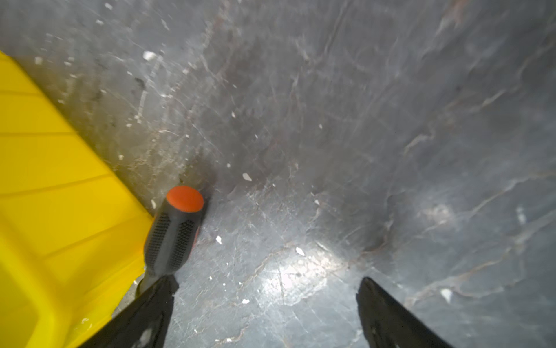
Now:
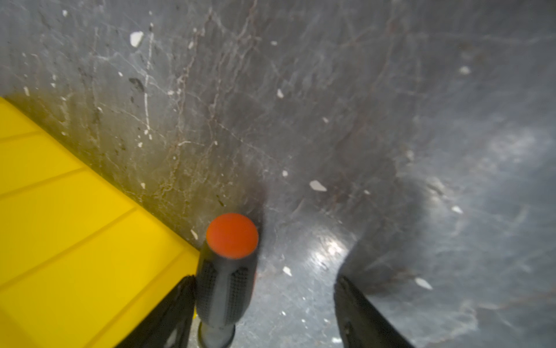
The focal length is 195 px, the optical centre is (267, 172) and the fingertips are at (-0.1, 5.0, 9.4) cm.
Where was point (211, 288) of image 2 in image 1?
[163, 233]
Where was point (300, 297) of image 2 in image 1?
[224, 263]
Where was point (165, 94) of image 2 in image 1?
[159, 95]
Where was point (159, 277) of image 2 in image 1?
[119, 224]
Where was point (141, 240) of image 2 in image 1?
[109, 197]
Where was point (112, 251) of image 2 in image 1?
[85, 196]
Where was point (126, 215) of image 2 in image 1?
[100, 178]
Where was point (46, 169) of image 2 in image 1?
[41, 124]
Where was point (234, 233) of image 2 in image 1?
[187, 195]
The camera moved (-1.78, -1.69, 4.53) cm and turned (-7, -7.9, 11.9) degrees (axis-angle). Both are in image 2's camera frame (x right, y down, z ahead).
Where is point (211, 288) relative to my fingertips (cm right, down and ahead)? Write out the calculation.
Match in image 1: (163, 233)
Lens distortion: small
With the camera's turn undone = (163, 233) rotated by (7, 7.9, -11.9) degrees = (209, 221)
Parallax in y = 221 - 288 = -67 px
Pixels from centre = 221 - 172 = 49 px
Depth = (focal length * move down - pixels from centre * move ahead) / parallax = (195 * (-1.69) - 49 * 4.53) / (-67) = (-329.55 - 221.97) / (-67) = -551.52 / (-67) = 8.2 cm
Right of the camera ≈ -2.4 cm
Down from the camera ≈ 4.6 cm
Offset = (right, down, depth) - fingertips = (-2.4, 4.6, 8.2) - (-0.1, 5.0, 9.4) = (-2.3, -0.4, -1.2) cm
Would closing now pinch that exact spot? maybe
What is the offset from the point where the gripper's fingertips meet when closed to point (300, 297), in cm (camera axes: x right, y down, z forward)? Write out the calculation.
Match in image 1: (224, 263)
Lens distortion: small
With the camera's turn undone = (224, 263) rotated by (7, 7.9, -11.9) degrees = (269, 238)
Parallax in y = 238 - 297 = -59 px
Pixels from centre = 238 - 172 = 66 px
Depth = (focal length * move down - pixels from centre * move ahead) / parallax = (195 * (-1.69) - 66 * 4.53) / (-59) = (-329.55 - 298.98) / (-59) = -628.53 / (-59) = 10.7 cm
Right of the camera ≈ 1.8 cm
Down from the camera ≈ 6.4 cm
Offset = (right, down, depth) - fingertips = (1.8, 6.4, 10.7) - (-0.1, 5.0, 9.4) = (1.9, 1.4, 1.3) cm
Would closing now pinch that exact spot? no
